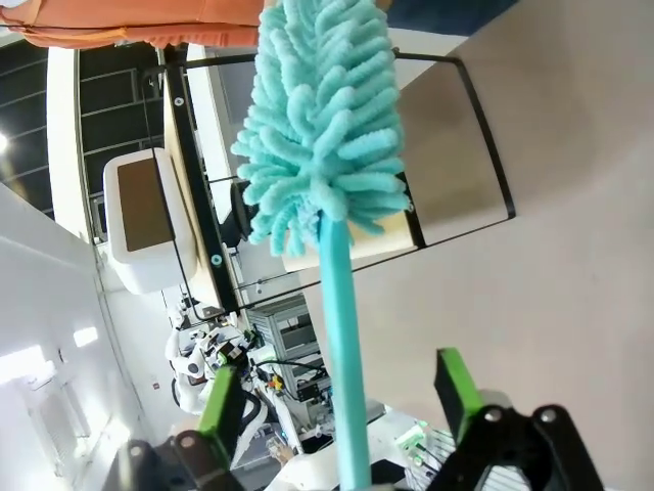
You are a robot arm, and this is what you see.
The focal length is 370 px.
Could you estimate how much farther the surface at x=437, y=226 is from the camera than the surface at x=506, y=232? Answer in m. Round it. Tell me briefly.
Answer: Around 0.1 meters deeper.
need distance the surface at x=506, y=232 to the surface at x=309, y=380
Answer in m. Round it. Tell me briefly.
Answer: Roughly 2.3 meters in a straight line.
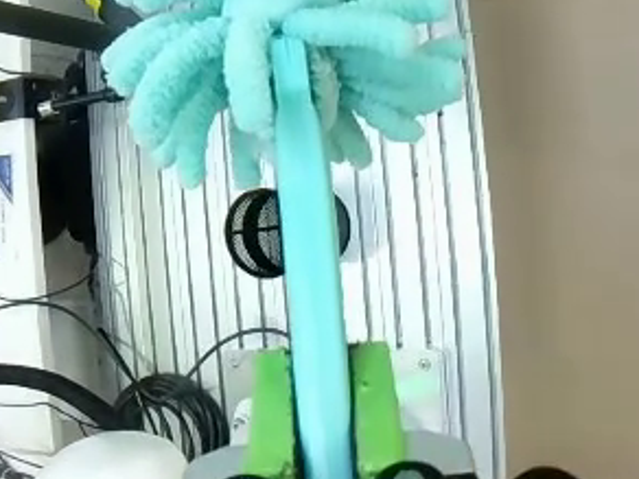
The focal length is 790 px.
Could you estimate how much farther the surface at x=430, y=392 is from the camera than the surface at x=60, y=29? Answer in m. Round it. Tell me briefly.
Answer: Around 0.2 meters deeper.
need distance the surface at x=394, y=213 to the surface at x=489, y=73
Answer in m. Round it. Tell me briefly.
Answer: Roughly 0.2 meters in a straight line.
